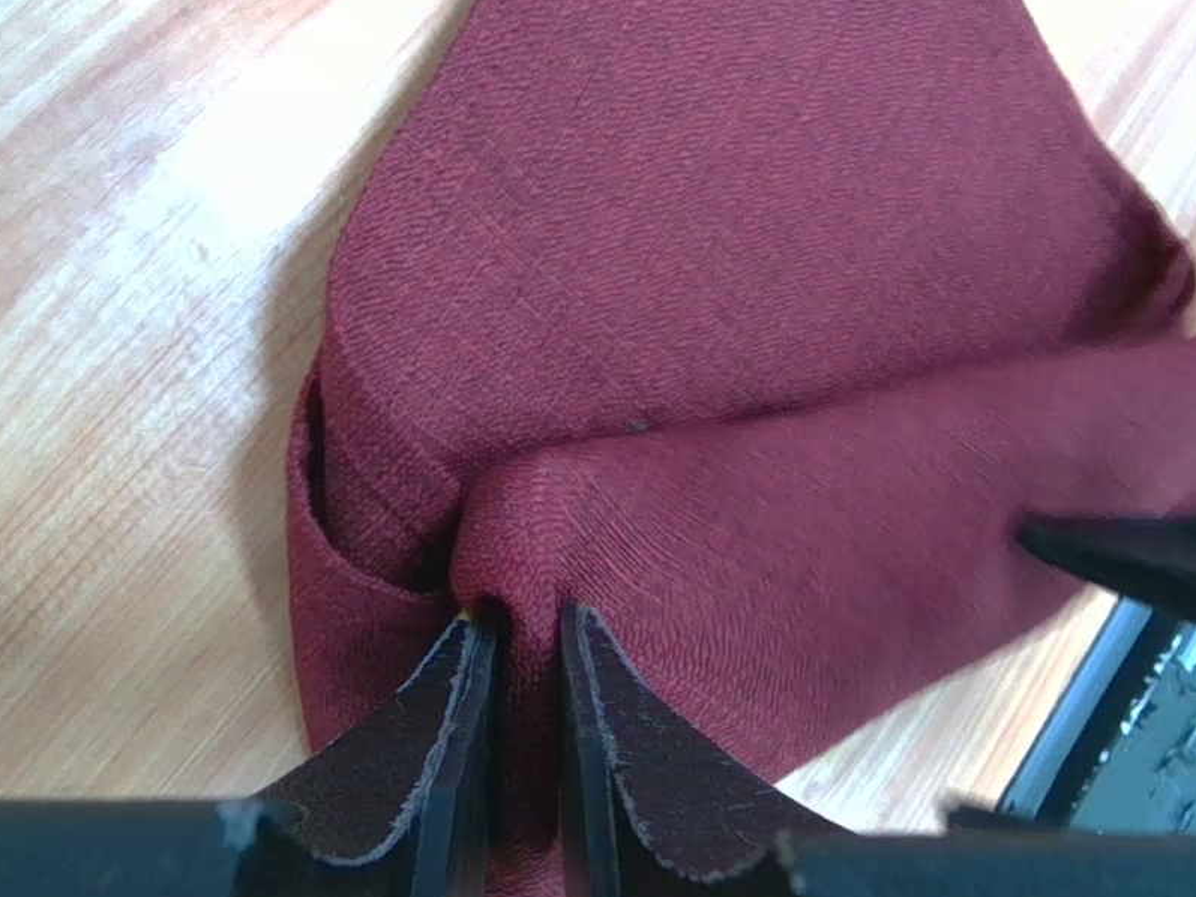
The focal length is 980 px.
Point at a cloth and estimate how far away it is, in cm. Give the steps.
Pixel: (761, 264)
Endpoints: (450, 49), (909, 693)
Size in the image = sqrt((909 - 450)^2 + (693 - 49)^2) = 791 px
Actual size: about 14.3 cm
Distance from the camera = focal length * actual size / size in the image = 980 * 14.3 / 791 = 17.7 cm
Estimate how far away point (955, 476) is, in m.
0.189
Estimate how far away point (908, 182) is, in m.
0.203
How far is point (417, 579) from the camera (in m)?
0.150
